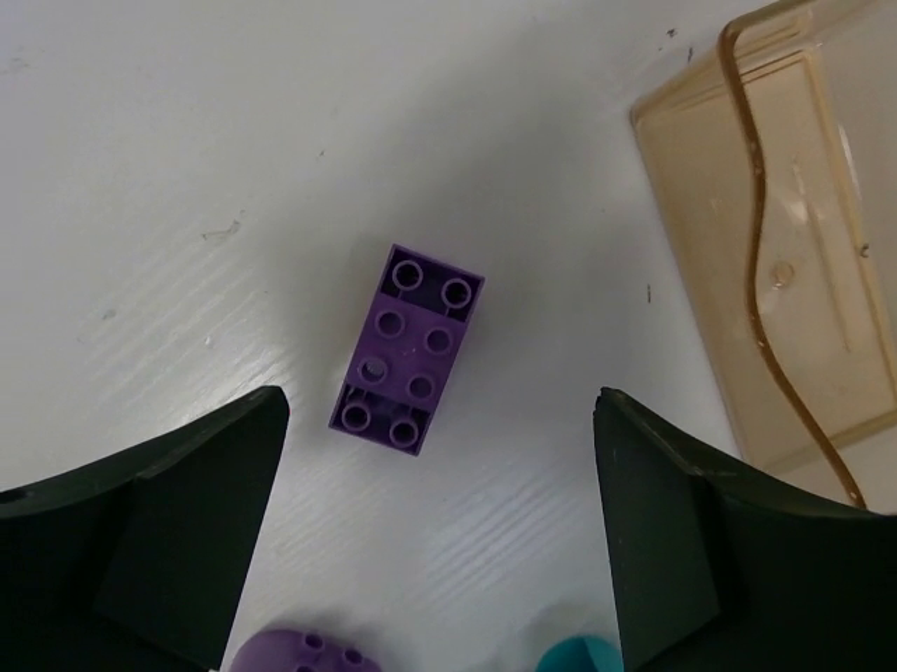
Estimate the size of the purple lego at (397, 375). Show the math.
Actual size ≈ 6.1 cm
Edges: (374, 440), (438, 262)
Size in pixels = √((438 - 374)² + (440 - 262)²) = 189 px
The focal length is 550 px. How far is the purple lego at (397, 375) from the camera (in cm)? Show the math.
Depth = focal length · actual size / size in pixels = 550 · 6.1 / 189 = 17.8 cm
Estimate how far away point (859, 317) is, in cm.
20.6
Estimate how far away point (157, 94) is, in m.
0.18
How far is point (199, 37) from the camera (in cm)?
17.5
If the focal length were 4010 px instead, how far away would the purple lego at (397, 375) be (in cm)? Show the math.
Depth = focal length · actual size / size in pixels = 4010 · 6.1 / 189 = 129.4 cm
